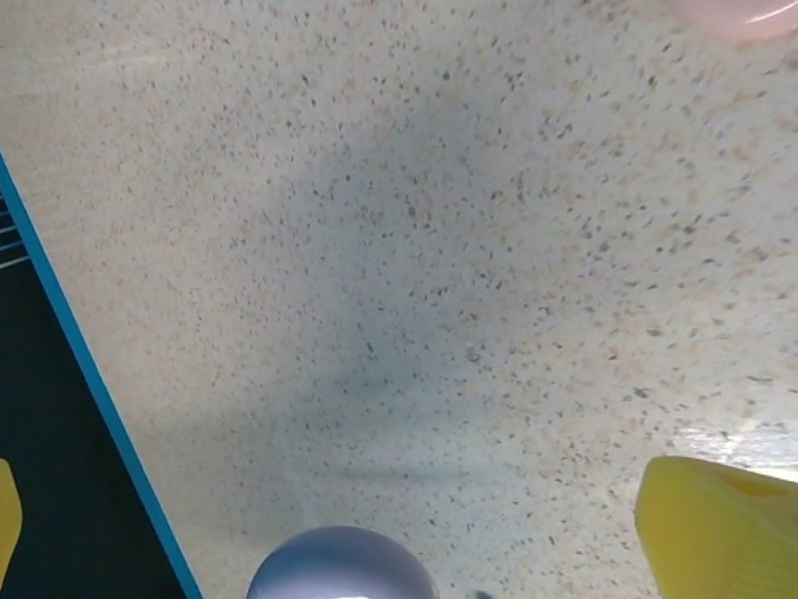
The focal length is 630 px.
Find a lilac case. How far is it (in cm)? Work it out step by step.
Pixel: (341, 588)
Endpoints: (252, 579), (430, 579)
Apparent size = 430 - 252 = 178 px
Real size: about 4.4 cm
Distance from the camera = focal length * real size / apparent size = 630 * 4.4 / 178 = 15.6 cm
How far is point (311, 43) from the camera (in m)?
0.295
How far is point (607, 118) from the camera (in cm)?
21.2
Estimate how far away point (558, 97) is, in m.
0.222
